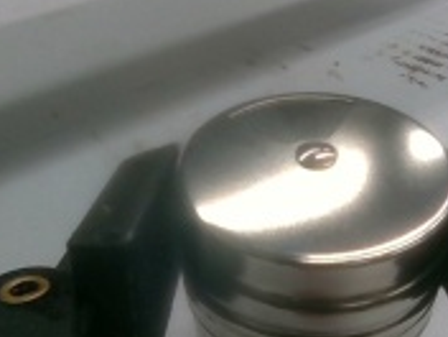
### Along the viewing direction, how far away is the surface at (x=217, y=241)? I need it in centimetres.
Approx. 6.9 centimetres.

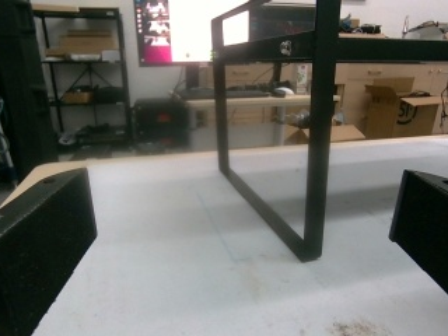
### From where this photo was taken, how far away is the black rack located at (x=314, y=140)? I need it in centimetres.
Approx. 18.8 centimetres.

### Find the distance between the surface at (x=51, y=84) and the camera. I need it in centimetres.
Approx. 283.8 centimetres.

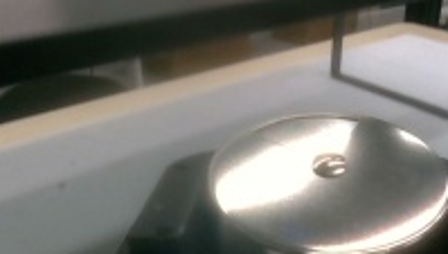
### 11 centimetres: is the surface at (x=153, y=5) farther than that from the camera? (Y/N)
Y.

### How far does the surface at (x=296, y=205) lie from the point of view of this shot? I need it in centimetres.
Approx. 6.6 centimetres.

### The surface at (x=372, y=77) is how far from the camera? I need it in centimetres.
Approx. 52.3 centimetres.

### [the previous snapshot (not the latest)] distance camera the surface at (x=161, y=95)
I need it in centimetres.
Approx. 306.4 centimetres.

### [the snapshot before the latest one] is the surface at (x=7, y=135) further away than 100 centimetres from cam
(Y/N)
Y.

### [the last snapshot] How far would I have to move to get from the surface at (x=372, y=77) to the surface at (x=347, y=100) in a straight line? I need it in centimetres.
Approx. 7.1 centimetres.

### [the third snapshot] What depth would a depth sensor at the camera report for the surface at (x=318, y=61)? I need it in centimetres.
Approx. 57.6 centimetres.

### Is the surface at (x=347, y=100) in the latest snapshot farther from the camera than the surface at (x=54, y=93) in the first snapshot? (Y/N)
Y.

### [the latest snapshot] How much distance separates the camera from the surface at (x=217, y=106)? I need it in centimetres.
Approx. 46.5 centimetres.

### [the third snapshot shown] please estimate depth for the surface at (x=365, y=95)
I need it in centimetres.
Approx. 48.1 centimetres.

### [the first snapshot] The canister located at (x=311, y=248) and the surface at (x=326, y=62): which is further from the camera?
The surface at (x=326, y=62).

